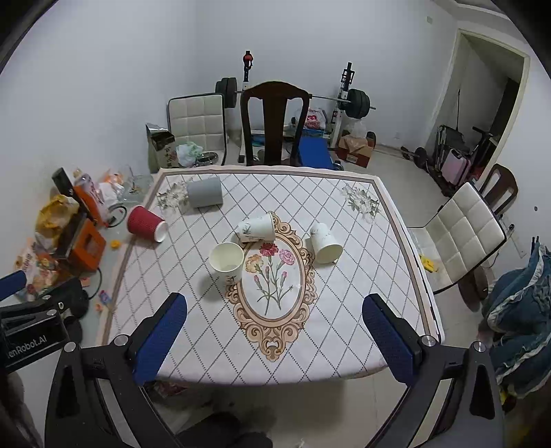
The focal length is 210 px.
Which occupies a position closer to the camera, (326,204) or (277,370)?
(277,370)

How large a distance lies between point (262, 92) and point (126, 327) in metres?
1.294

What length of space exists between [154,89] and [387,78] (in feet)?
7.997

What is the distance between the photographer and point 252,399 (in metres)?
0.825

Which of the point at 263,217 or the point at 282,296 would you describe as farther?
the point at 263,217

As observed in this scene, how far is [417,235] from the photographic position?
101.8 centimetres

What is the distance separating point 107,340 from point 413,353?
0.594 m

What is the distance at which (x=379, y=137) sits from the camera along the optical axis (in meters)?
2.422

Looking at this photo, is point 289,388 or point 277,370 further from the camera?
point 289,388

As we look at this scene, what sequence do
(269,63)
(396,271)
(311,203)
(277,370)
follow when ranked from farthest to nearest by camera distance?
(269,63)
(311,203)
(396,271)
(277,370)

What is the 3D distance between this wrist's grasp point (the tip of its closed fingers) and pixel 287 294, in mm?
372

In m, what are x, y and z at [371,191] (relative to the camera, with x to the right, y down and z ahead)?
(0.376, -0.165, 0.747)

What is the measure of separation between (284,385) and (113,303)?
46.5cm

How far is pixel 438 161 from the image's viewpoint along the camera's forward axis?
7.240ft

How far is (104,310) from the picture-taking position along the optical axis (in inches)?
15.79

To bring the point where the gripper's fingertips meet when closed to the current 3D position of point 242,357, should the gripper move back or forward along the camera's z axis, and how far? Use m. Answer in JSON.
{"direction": "forward", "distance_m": 0.258}

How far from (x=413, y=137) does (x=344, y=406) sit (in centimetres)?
326.2

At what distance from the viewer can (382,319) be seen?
0.293ft

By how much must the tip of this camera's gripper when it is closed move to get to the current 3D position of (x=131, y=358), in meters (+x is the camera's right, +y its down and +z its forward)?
(-0.059, 0.014, -0.068)

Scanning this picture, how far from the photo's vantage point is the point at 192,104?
3.840ft

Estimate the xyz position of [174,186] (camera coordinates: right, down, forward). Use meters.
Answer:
(-0.358, -0.170, 0.694)

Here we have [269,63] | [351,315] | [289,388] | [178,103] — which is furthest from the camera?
[269,63]

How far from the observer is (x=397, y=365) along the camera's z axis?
69mm

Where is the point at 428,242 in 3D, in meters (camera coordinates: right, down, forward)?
(0.897, 0.048, 0.988)

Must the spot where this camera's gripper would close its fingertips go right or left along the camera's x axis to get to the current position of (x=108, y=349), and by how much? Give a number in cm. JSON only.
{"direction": "left", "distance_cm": 7.1}

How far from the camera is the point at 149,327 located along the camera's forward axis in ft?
0.261

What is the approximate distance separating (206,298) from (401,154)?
3.186 metres
